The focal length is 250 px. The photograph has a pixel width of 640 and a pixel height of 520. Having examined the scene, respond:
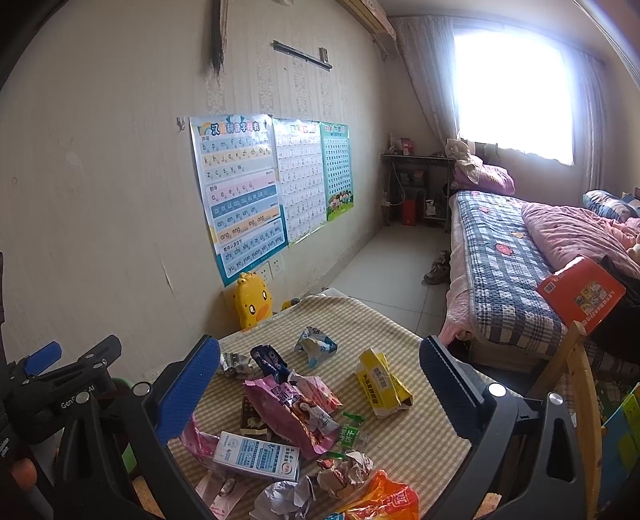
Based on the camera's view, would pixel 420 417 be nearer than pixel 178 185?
Yes

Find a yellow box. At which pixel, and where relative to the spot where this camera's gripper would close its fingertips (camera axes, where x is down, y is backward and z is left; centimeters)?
[382, 384], offset (13.8, -21.0, -9.3)

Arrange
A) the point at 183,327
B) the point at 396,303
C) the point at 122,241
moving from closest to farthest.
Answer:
the point at 122,241 → the point at 183,327 → the point at 396,303

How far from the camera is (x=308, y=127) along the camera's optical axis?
3.515ft

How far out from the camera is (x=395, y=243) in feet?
6.633

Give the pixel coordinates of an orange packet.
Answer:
(384, 500)

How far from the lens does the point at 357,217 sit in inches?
70.31

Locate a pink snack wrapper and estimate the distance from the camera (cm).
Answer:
(296, 412), 30.0 cm

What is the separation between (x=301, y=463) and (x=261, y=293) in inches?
26.96

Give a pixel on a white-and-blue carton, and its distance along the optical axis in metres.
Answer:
(256, 456), 0.240 metres

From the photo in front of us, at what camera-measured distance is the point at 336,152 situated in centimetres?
135.2

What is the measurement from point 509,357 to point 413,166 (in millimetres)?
2315

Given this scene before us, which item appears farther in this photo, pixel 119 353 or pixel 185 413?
pixel 119 353

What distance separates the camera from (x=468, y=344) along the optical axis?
1.612 feet

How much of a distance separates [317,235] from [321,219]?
9.4cm

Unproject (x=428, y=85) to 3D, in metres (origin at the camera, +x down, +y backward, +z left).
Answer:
(-1.863, -1.794, -1.090)

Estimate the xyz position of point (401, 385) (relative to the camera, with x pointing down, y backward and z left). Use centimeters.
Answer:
(18.1, -34.0, -12.6)

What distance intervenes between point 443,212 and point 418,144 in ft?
2.620

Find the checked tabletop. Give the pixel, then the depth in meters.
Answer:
(420, 432), 0.284 meters

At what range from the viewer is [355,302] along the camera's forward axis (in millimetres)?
590

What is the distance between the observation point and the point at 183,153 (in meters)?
0.572

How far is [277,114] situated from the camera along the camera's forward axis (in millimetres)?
867
